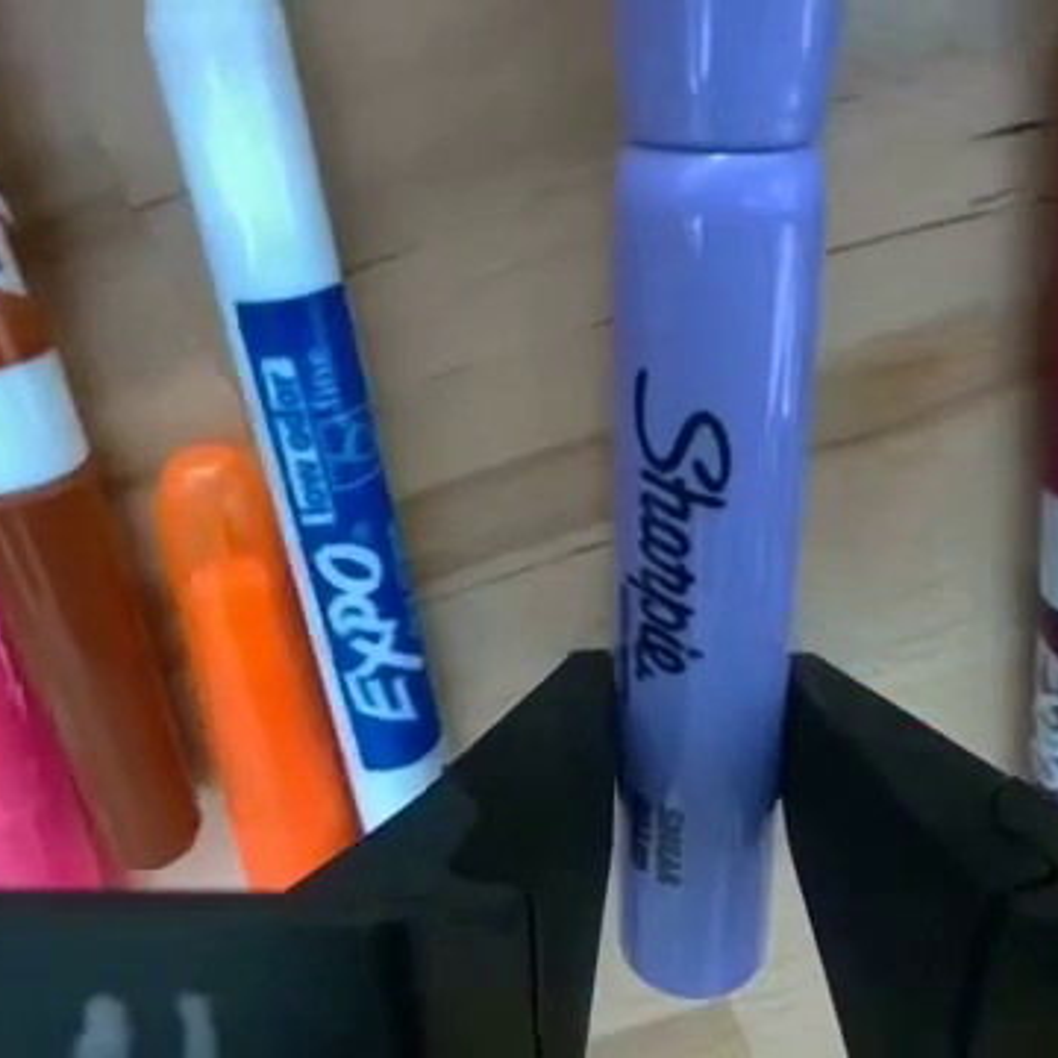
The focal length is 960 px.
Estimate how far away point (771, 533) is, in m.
0.082
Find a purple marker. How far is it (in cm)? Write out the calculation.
Position in the image: (709, 442)
Edges: (616, 499), (804, 501)
Span in pixels = √((804 - 616)² + (501 - 499)²) = 188 px
Actual span ≈ 1.6 cm
Depth = focal length · actual span / span in pixels = 960 · 1.6 / 188 = 8.2 cm
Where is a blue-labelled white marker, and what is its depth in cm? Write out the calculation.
Position in the image: (307, 442)
Edges: (251, 417), (368, 388)
Span in pixels = √((368 - 251)² + (417 - 388)²) = 121 px
Actual span ≈ 1.1 cm
Depth = focal length · actual span / span in pixels = 960 · 1.1 / 121 = 8.7 cm
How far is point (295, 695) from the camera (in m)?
0.098
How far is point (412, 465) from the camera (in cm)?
9.9
